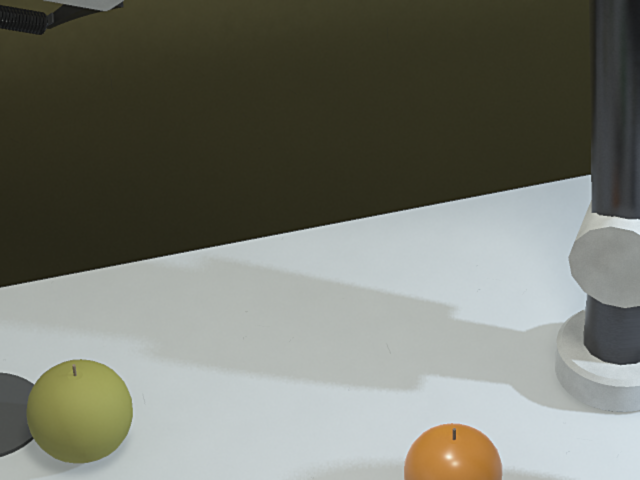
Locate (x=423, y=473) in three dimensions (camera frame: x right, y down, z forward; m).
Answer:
(0.077, 0.173, 1.468)

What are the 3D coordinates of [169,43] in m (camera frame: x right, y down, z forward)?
(-0.144, -0.188, 1.897)

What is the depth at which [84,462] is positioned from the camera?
1539 millimetres

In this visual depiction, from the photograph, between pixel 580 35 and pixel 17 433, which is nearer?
pixel 17 433

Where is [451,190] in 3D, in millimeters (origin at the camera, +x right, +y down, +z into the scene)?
(139, -52, 2105)

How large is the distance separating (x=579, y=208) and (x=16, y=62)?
54.1 cm

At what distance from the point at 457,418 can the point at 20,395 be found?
35.6 centimetres

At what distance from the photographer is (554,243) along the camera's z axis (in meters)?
1.77

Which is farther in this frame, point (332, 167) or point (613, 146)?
point (332, 167)

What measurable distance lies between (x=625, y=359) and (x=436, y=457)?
206 mm

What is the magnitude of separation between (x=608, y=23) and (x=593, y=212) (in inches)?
7.00

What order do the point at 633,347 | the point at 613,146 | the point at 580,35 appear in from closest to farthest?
the point at 613,146 → the point at 633,347 → the point at 580,35

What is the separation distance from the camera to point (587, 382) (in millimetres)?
1582

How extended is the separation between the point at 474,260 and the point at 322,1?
328 millimetres

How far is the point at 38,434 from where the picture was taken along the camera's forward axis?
1527 millimetres

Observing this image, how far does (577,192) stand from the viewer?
182.5 centimetres

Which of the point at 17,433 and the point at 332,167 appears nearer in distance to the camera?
the point at 17,433

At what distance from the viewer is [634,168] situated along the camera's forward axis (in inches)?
57.81

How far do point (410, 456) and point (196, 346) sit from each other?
0.854 feet

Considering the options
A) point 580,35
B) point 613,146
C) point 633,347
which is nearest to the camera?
point 613,146

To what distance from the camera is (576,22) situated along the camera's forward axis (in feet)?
6.62

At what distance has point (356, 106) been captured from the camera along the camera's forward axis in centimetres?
200.4

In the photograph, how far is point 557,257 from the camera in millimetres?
1751
